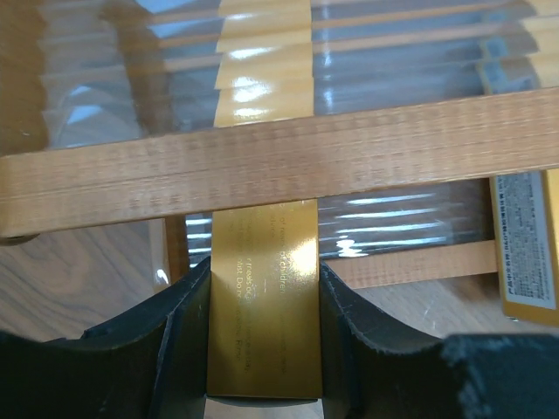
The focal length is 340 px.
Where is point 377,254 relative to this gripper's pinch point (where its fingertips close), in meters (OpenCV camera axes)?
(0.068, 0.003, 0.071)

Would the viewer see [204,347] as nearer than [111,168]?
No

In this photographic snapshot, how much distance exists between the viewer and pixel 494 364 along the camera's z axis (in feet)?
0.104

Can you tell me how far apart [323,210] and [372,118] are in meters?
0.145

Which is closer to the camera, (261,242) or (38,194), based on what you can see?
(38,194)

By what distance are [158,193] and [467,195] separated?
211 millimetres

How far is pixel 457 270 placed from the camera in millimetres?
210

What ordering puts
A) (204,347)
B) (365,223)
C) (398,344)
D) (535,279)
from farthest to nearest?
(365,223) → (535,279) → (204,347) → (398,344)

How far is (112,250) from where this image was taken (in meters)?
0.241

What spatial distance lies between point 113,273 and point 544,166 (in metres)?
0.248

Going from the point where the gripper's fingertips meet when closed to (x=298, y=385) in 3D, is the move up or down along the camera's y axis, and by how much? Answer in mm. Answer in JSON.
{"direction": "down", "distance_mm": 30}

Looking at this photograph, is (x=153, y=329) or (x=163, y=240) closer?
(x=153, y=329)

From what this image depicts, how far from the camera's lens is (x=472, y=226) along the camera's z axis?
0.225 metres

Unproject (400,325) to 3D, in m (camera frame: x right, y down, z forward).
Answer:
(0.027, 0.027, 0.081)

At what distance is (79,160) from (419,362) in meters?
0.083

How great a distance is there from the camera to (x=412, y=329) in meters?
0.077

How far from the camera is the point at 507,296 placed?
200 millimetres

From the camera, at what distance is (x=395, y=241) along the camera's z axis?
221mm

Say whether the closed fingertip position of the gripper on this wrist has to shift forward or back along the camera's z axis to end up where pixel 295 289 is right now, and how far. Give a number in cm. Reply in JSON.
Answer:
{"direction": "back", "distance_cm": 3.0}

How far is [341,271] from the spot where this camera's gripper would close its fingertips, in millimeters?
79

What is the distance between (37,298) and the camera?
238 millimetres

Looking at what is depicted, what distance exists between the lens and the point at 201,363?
0.369 ft

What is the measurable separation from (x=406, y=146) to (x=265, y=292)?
0.221 ft

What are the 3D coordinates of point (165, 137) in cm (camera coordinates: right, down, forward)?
(-2.9, -1.8, 8.2)

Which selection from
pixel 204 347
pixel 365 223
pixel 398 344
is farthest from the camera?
pixel 365 223

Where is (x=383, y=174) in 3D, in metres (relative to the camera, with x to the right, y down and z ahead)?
(0.024, -0.009, 0.081)
